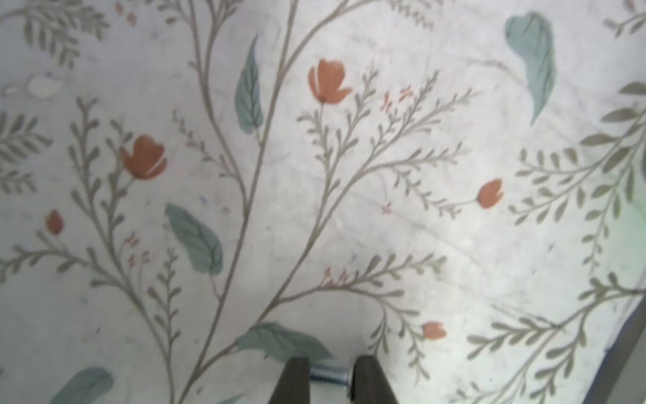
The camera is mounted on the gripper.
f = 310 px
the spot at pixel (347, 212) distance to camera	9.4 cm
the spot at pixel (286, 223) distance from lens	9.4 cm
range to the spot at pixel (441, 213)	9.3 cm
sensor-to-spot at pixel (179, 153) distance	9.2 cm
